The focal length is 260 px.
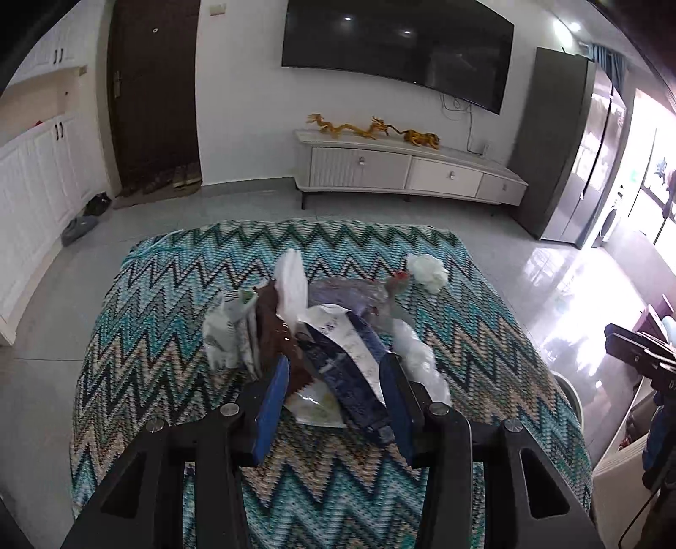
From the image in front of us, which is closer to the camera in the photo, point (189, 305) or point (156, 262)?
point (189, 305)

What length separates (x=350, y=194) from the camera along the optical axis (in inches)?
61.62

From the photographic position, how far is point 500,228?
161.1 cm

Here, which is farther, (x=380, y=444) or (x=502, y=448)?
(x=380, y=444)

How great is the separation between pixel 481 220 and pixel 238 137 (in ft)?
5.63

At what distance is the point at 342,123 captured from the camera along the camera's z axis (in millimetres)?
1309

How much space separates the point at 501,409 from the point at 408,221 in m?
1.34

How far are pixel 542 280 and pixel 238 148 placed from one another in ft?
6.64

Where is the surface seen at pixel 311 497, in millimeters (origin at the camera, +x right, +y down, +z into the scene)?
(-18, 164, 162)

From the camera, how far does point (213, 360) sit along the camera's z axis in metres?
0.21

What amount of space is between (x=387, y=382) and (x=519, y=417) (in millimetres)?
243

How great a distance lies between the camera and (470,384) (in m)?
0.25

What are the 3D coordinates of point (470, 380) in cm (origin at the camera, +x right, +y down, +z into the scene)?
(15.4, 9.7, 25.2)

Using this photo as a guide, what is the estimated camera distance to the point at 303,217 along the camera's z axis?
1.33 metres

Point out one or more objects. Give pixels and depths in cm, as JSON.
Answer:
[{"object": "zigzag tabletop", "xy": [486, 338], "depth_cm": 29.6}]

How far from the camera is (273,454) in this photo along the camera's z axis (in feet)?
0.61

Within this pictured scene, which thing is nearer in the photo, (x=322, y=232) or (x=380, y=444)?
(x=380, y=444)

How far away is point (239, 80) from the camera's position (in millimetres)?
983
